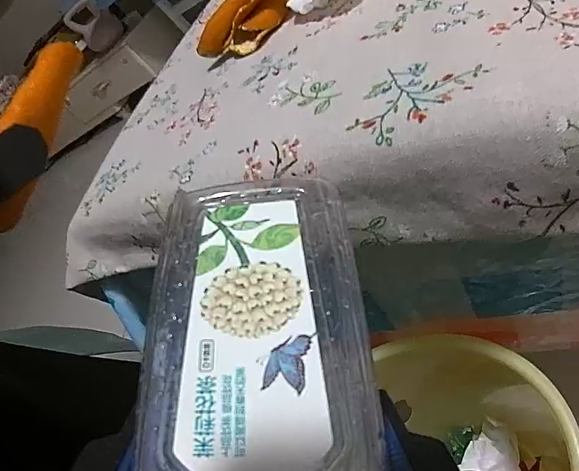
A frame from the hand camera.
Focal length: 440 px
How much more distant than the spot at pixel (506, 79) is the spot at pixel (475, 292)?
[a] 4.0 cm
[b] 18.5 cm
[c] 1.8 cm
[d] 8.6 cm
[d] 8.6 cm
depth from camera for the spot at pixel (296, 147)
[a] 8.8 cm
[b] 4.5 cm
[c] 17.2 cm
[c] 17.2 cm
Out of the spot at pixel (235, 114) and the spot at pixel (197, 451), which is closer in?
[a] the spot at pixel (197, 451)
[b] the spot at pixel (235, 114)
[a] the spot at pixel (197, 451)
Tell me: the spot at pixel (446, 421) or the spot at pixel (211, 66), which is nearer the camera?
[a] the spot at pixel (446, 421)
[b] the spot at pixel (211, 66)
[b] the spot at pixel (211, 66)
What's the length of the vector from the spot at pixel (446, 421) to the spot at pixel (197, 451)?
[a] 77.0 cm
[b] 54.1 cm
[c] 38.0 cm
[c] 38.0 cm
